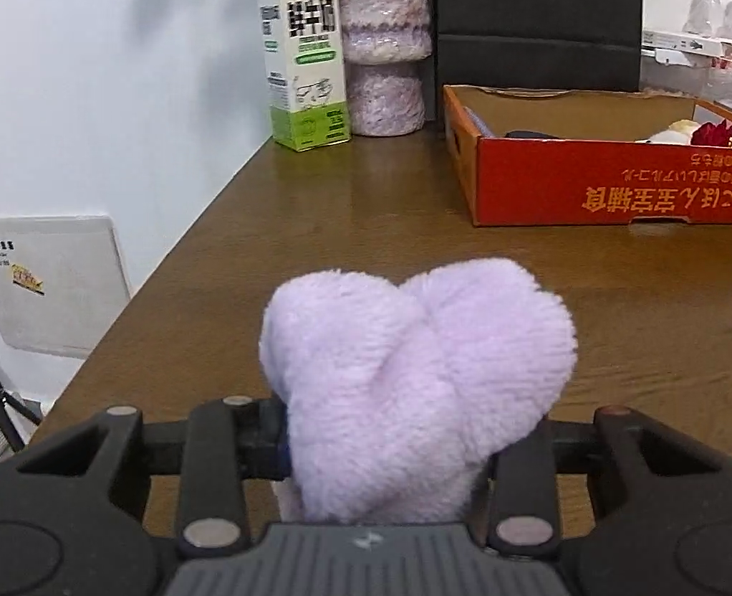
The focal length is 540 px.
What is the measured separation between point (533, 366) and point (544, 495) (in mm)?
23

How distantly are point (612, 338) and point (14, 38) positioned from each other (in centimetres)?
96.7

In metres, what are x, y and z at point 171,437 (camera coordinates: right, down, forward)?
(-0.037, 0.028, 0.096)

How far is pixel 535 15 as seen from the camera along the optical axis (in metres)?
0.534

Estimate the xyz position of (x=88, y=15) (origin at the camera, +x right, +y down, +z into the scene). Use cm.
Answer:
(-44.1, -43.2, 67.2)

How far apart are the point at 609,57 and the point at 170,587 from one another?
66.3 cm

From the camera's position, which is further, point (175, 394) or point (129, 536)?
point (175, 394)

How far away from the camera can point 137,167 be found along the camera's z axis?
0.806m

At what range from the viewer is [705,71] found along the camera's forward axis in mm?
538

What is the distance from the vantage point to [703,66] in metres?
0.526

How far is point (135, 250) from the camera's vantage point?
0.891 meters

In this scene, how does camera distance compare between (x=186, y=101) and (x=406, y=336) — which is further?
(x=186, y=101)

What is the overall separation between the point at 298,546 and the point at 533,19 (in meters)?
0.626

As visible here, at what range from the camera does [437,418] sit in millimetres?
80

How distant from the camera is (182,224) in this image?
0.857 metres

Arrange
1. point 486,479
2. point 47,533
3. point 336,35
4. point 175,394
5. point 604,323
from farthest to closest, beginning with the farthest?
point 336,35 → point 604,323 → point 175,394 → point 486,479 → point 47,533

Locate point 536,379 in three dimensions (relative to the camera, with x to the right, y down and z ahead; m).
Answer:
(0.028, 0.014, 0.086)

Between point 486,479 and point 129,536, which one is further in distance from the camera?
point 486,479

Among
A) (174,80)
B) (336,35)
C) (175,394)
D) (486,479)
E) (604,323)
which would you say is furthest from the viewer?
(174,80)

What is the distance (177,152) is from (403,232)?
0.534 metres

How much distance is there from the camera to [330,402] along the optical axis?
3.24 inches

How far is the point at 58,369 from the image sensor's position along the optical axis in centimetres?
107.7

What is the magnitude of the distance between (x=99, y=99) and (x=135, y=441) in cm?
83.9
